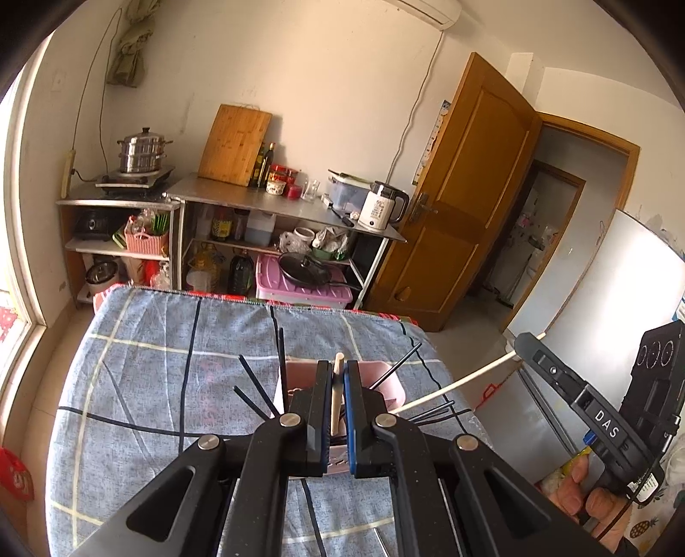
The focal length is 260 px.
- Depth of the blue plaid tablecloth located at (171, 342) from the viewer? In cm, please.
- It's about 39.1 cm away.
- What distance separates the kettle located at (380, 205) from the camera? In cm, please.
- Maybe 120.0 cm.
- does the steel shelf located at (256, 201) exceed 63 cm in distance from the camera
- Yep.
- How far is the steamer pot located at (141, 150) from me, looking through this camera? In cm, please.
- The depth is 80.4 cm.
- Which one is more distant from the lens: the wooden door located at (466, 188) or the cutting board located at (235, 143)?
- That would be the wooden door.
